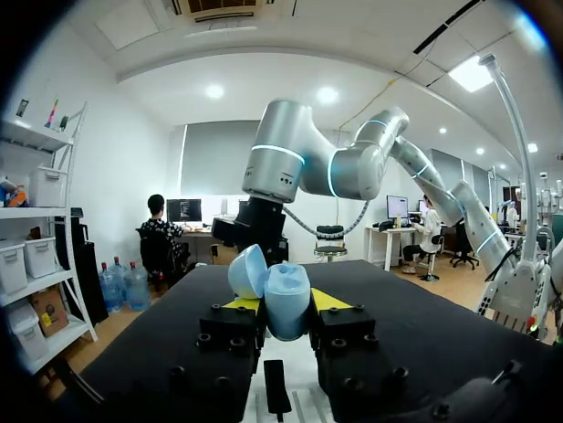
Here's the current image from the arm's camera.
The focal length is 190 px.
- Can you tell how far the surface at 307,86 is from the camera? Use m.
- 1.957 m, roughly.
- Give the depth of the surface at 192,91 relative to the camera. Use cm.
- Around 189.9 cm.
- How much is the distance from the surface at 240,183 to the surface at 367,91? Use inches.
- Approximately 88.5 in.
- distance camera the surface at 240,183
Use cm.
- Maybe 291.1 cm.
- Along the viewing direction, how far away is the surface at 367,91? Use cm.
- It's about 190.1 cm away.
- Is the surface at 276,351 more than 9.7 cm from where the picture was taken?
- Yes.
